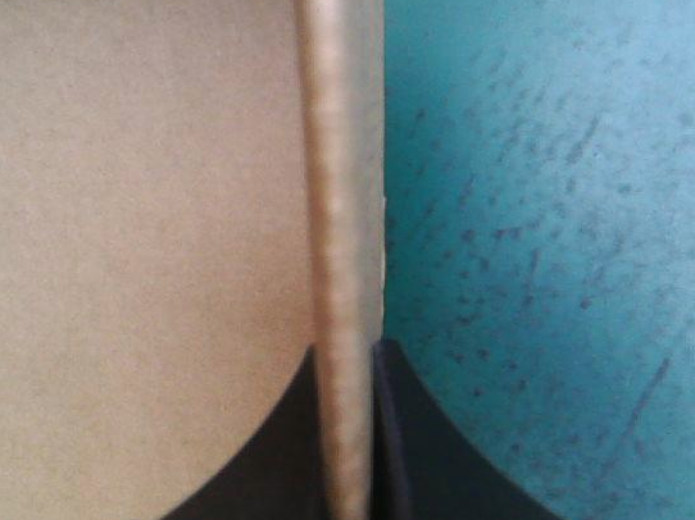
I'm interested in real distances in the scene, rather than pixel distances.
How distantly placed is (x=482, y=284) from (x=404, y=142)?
0.170ft

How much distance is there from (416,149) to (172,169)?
0.077 m

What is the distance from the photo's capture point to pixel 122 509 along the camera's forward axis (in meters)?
0.200

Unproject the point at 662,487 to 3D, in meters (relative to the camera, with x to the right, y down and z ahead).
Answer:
(0.086, 0.062, 0.180)

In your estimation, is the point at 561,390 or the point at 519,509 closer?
the point at 519,509

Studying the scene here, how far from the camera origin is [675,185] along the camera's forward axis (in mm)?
179

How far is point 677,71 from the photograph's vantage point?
178 millimetres

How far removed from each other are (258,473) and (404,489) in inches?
0.69

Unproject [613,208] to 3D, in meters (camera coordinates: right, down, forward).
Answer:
(0.077, -0.015, 0.184)

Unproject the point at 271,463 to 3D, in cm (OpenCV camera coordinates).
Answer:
(-0.9, 2.5, 8.0)

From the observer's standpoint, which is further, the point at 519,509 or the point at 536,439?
the point at 536,439

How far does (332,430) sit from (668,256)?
0.132 m

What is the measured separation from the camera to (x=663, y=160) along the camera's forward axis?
0.589ft

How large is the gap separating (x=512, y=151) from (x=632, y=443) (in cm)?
9.0

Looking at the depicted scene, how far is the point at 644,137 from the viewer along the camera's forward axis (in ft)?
0.594

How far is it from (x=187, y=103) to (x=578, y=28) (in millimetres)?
116

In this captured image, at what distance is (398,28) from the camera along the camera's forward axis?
0.204 meters

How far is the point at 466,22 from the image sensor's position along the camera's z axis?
0.647ft

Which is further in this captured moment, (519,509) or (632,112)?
(632,112)

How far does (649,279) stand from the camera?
18.1 centimetres

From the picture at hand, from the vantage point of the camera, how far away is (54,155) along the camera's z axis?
0.179 metres
